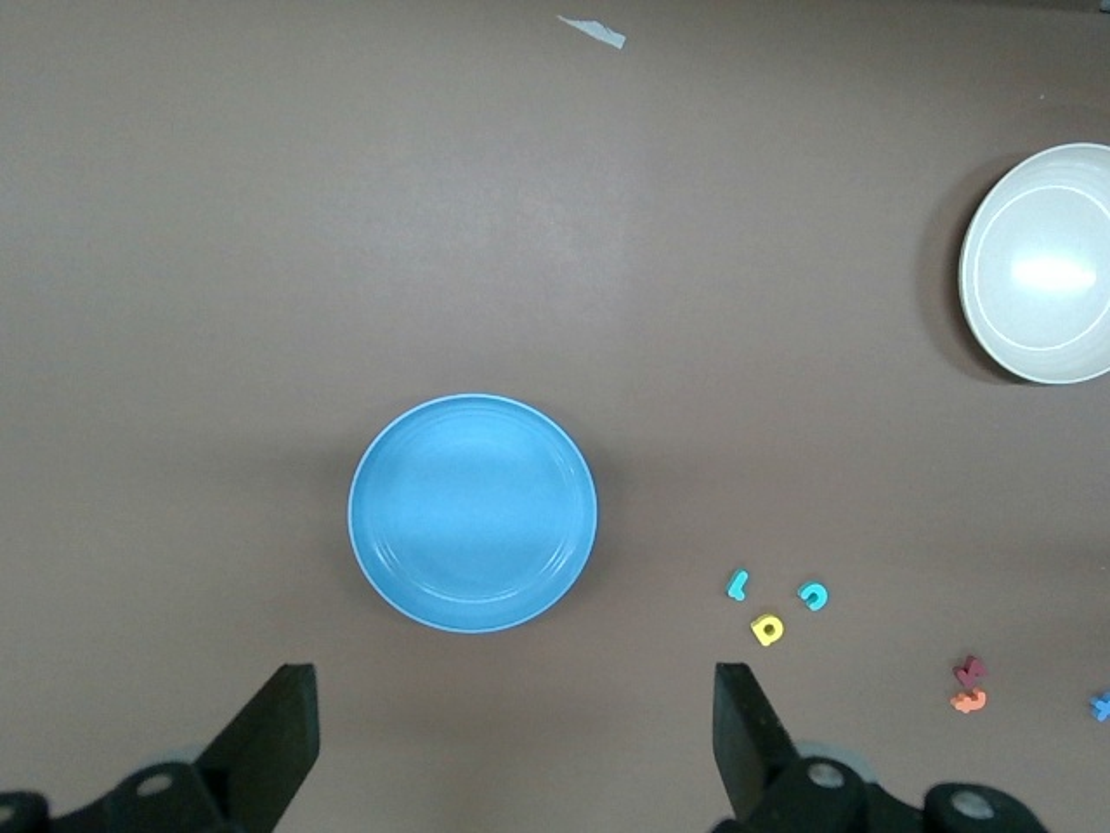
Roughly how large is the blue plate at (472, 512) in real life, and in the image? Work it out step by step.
Real size ≈ 19.7 cm
Edge pixels: (349, 513), (595, 513)
Size in the image = 595 − 349 = 246 px
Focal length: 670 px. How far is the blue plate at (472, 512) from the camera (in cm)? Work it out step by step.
Depth = focal length × real size / size in the image = 670 × 19.7 / 246 = 53.7 cm
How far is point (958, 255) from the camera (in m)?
0.572
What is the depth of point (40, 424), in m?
0.520
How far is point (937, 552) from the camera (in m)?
0.613
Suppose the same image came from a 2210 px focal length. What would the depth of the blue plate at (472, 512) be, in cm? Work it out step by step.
Depth = focal length × real size / size in the image = 2210 × 19.7 / 246 = 177.0 cm
